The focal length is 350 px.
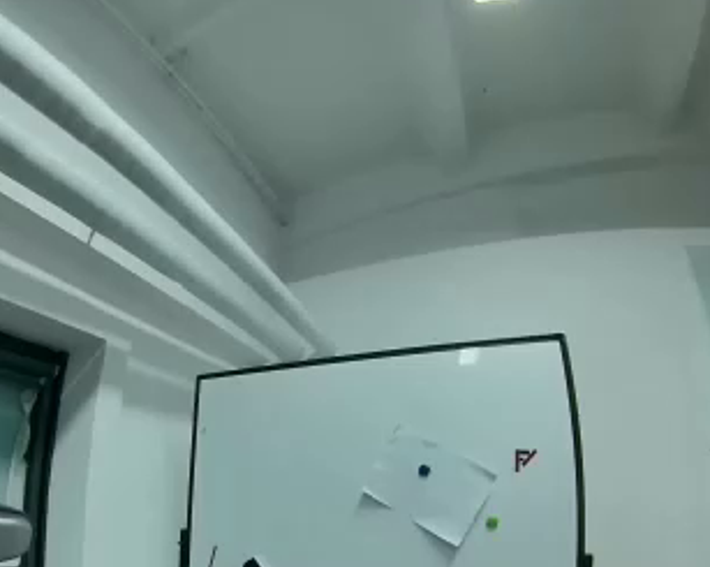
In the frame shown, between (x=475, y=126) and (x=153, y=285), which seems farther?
(x=475, y=126)

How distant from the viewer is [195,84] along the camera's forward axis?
1.767 meters

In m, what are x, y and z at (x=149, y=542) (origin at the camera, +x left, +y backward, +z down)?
(0.727, -0.881, 0.926)

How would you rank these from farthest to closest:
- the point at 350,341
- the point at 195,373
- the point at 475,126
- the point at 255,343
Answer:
the point at 475,126 > the point at 350,341 > the point at 255,343 > the point at 195,373

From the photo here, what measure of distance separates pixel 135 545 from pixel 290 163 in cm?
234.2

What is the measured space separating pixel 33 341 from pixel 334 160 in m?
2.084

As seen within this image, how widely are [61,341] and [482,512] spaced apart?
144.0cm

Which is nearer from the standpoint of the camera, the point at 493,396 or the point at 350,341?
the point at 493,396

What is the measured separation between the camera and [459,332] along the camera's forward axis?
5.997ft

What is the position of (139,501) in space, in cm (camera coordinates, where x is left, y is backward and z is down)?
(75.0, -91.0, 75.0)

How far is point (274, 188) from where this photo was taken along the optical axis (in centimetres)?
252.1

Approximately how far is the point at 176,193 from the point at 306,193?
1843 millimetres

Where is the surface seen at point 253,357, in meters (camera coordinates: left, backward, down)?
(0.524, -1.750, 0.374)

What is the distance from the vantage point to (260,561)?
791 millimetres

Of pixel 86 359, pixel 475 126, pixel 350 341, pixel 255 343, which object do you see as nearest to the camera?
pixel 86 359

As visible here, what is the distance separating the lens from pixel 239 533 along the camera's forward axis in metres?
0.846

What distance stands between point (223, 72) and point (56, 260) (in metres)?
1.379

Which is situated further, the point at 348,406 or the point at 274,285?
the point at 274,285

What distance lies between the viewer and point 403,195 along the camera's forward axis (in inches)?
96.13

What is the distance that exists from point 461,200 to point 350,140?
0.776 metres

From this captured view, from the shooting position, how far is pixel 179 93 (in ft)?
5.598

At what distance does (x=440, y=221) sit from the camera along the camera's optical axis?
7.453ft

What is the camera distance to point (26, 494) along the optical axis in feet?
2.342
